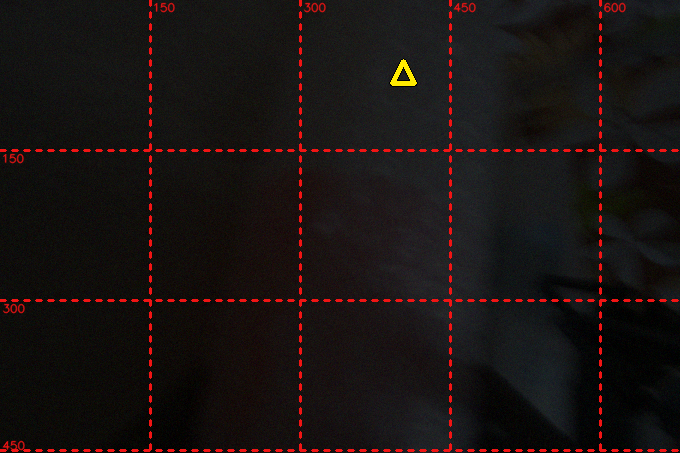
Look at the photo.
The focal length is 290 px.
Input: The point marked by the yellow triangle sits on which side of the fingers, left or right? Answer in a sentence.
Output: To line up with the point marked by the yellow triangle, the gripper must shift right.
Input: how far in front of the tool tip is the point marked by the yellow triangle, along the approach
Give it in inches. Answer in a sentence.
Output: Along where the gripper points, the separation between its tips and the point marked by the yellow triangle is 1.2 inches.
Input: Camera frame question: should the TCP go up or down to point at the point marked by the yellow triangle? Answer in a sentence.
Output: In the camera picture, the vertical way to aim at the point marked by the yellow triangle is up.
